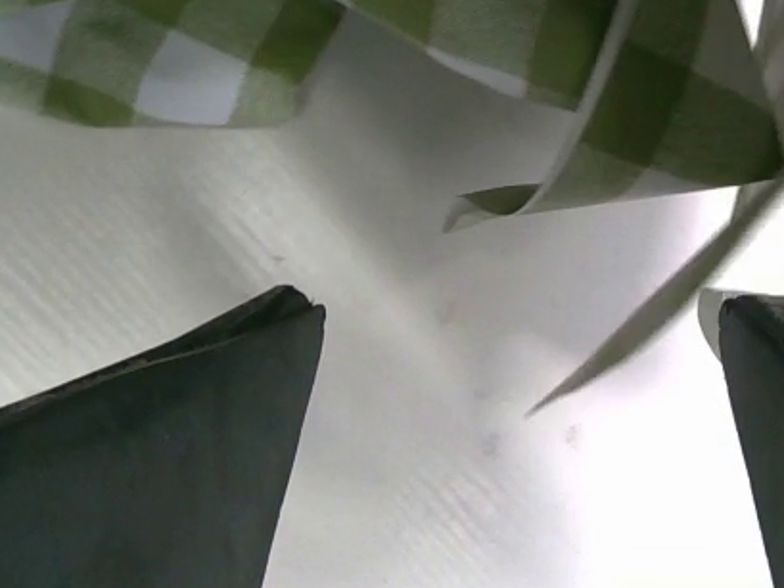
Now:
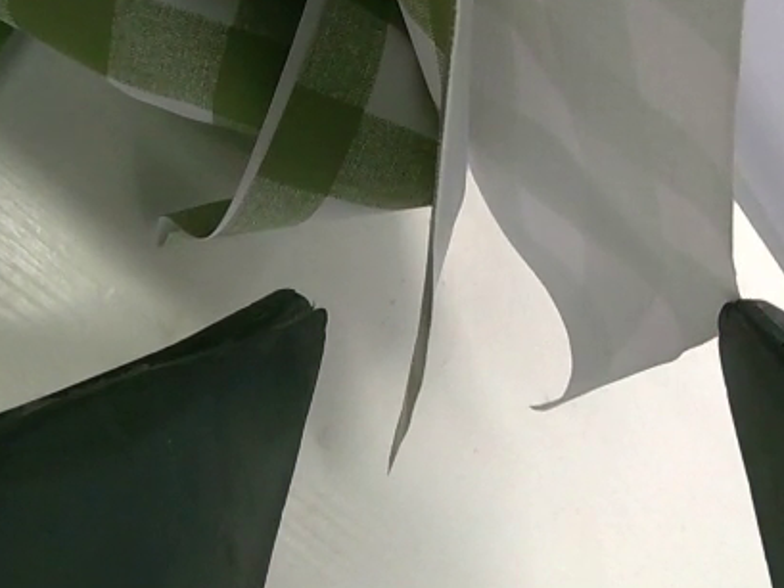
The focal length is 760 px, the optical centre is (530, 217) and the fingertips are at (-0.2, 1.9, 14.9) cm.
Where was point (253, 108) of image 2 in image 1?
[568, 74]
